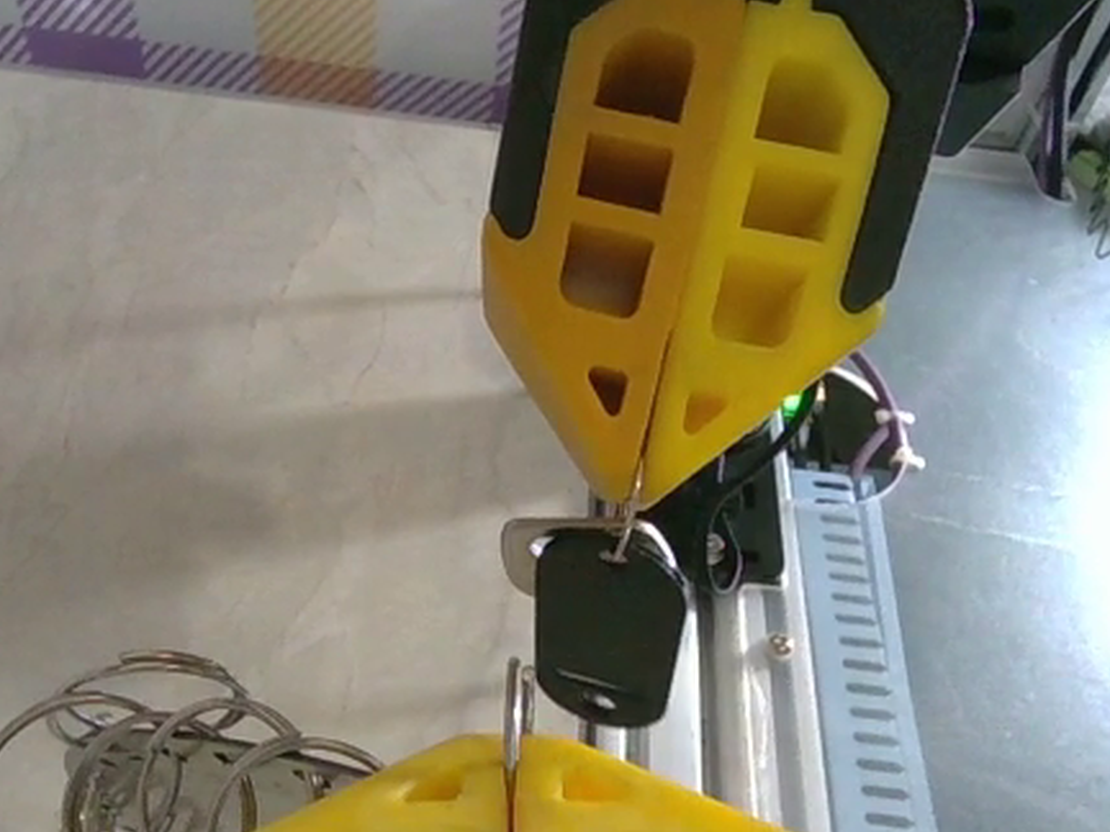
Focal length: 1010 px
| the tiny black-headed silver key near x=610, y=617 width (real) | 2.0 cm |
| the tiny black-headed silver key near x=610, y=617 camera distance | 13.5 cm |
